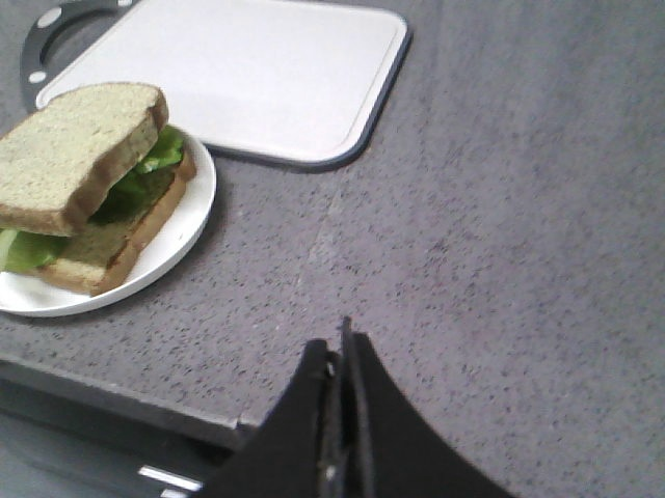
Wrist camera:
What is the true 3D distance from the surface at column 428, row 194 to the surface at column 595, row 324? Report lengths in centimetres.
Around 14.0 centimetres
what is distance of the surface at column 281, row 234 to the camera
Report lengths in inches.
Around 14.2 inches
